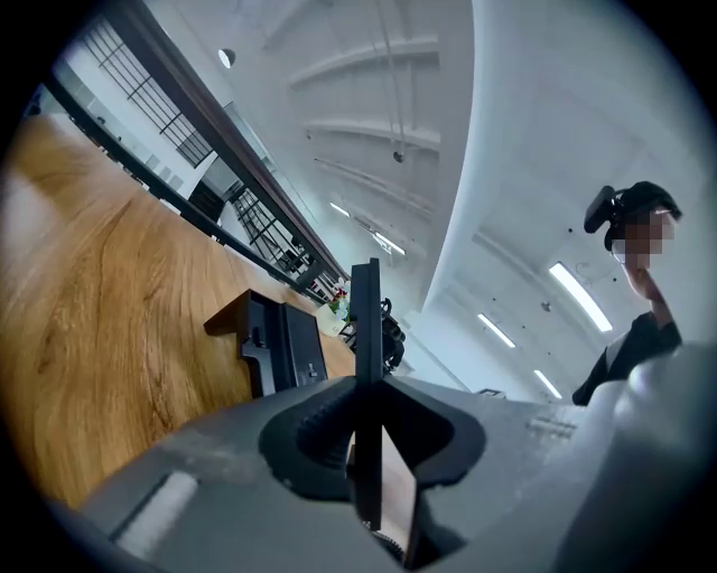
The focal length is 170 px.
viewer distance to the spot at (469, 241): 2.93 metres.
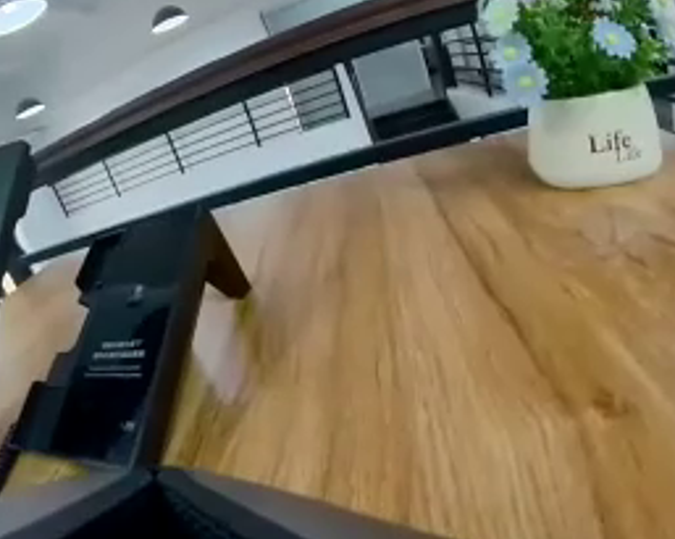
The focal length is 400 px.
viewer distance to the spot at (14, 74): 3.77 metres.
